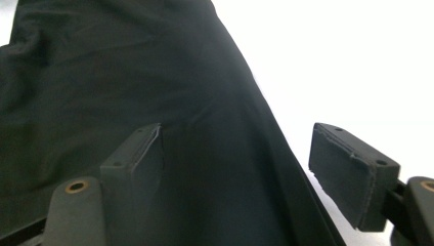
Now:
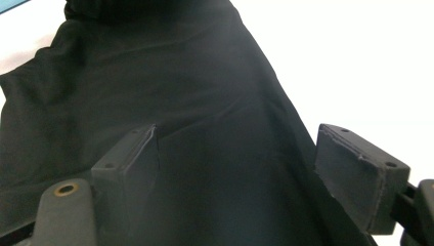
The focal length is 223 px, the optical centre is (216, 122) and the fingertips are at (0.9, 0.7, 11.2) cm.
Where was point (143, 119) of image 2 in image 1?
[112, 125]
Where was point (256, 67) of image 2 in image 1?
[232, 66]
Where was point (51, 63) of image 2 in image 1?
[9, 63]
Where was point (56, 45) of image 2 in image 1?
[16, 42]
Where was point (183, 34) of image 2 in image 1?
[155, 29]
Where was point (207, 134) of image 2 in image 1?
[183, 140]
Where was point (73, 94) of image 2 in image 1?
[33, 99]
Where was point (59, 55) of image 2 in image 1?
[19, 54]
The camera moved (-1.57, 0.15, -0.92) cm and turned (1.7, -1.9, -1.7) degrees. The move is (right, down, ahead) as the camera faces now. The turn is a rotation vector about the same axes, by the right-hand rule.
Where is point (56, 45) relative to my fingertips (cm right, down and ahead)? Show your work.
Match in image 1: (16, 42)
Lens distortion: small
Corrected for the turn = (16, 42) rotated by (-1.7, 1.9, 1.7) degrees = (33, 46)
Shift in x = 33 − 56 = -23 px
Pixels from centre = 33 − 216 = -183 px
Depth = (focal length × move right − pixels from centre × move ahead) ÷ shift = (223 × (-1.57) − (-183) × (-0.92)) ÷ (-23) = (-350.11 − 168.36) ÷ (-23) = -518.47 ÷ (-23) = 22.5 cm
Right of the camera ≈ -16.3 cm
Down from the camera ≈ -7.9 cm
Offset = (right, down, depth) − fingertips = (-16.3, -7.9, 22.5) − (0.9, 0.7, 11.2) = (-17.2, -8.6, 11.3) cm
If I closed now, would that point be between the fingertips? no
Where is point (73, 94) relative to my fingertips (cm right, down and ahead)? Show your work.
Match in image 1: (33, 99)
Lens distortion: small
Corrected for the turn = (33, 99) rotated by (-1.7, 1.9, 1.7) degrees = (46, 101)
Shift in x = 46 − 73 = -27 px
Pixels from centre = 46 − 216 = -170 px
Depth = (focal length × move right − pixels from centre × move ahead) ÷ shift = (223 × (-1.57) − (-170) × (-0.92)) ÷ (-27) = (-350.11 − 156.4) ÷ (-27) = -506.51 ÷ (-27) = 18.8 cm
Right of the camera = (x − centre x) × depth ÷ focal length = (73 − 216) × 18.8 ÷ 223 = -12.1 cm
Down from the camera = (y − centre y) × depth ÷ focal length = (94 − 122) × 18.8 ÷ 223 = -2.4 cm
Offset = (right, down, depth) − fingertips = (-12.1, -2.4, 18.8) − (0.9, 0.7, 11.2) = (-13.0, -3.1, 7.6) cm
If I closed now, would that point be between the fingertips? no
